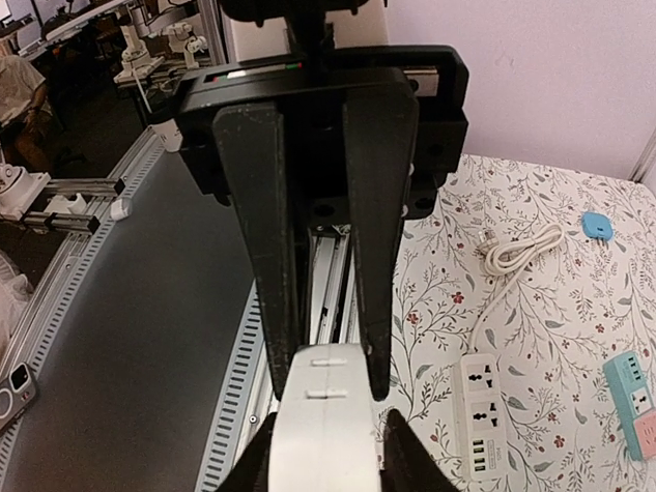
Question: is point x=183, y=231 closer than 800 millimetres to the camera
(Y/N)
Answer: Y

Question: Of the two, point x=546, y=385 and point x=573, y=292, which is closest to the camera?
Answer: point x=546, y=385

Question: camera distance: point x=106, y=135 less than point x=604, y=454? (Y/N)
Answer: N

